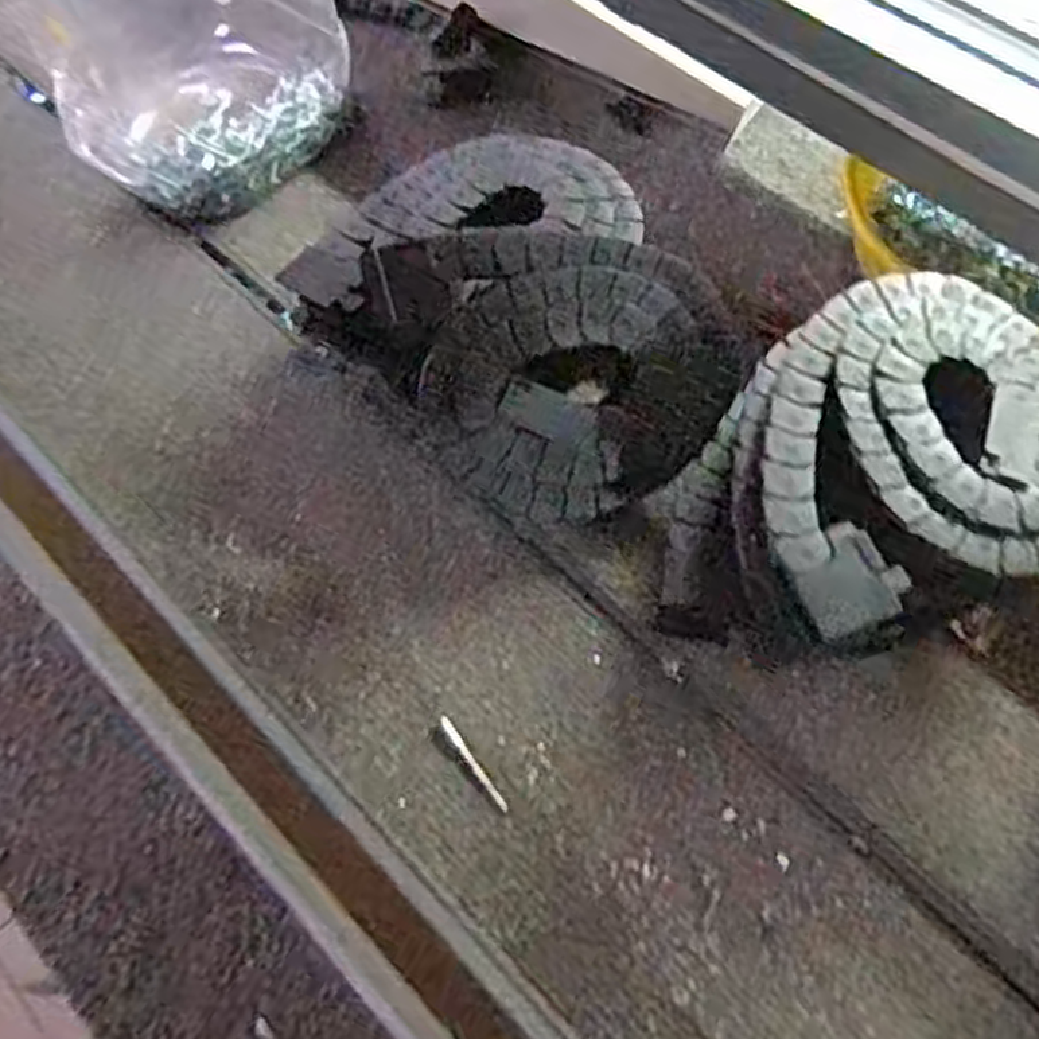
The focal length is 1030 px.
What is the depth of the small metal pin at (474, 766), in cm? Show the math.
Opposite edges: (437, 719), (505, 814)
True span: about 5.0 cm
Span in pixels = sqrt((505 - 437)^2 + (814 - 719)^2) = 117 px
Depth = focal length * true span / span in pixels = 1030 * 5.0 / 117 = 44.0 cm
